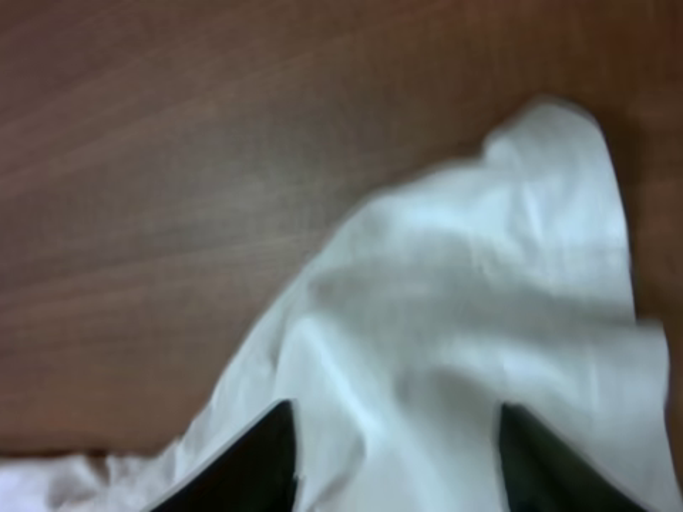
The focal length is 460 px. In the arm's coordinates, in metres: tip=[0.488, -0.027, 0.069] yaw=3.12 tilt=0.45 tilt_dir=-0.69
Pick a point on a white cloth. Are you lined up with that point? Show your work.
White cloth: at (456, 312)
Spot straight below the gripper: (475, 334)
Error right in the image ≈ -0.007 m
Error up in the image ≈ 0.006 m
Image right, in the arm's axes = (cos(yaw), sin(yaw)) = (cos(3.12), sin(3.12)) = (-1.000, 0.022)
Image up, in the arm's axes = (-sin(yaw), cos(yaw)) = (-0.022, -1.000)
Move = error right × image right + error up × image up = -0.007 × (-1.000, 0.022) + 0.006 × (-0.022, -1.000) = (0.007, -0.006) m
Goal = tip + move = (0.488, -0.027) + (0.007, -0.006) = (0.495, -0.033) m
Distance to move = √(0.007² + (-0.006)²) = 0.009 m
Lined up (within 0.02 m)? 0.009 < 0.02, so yes
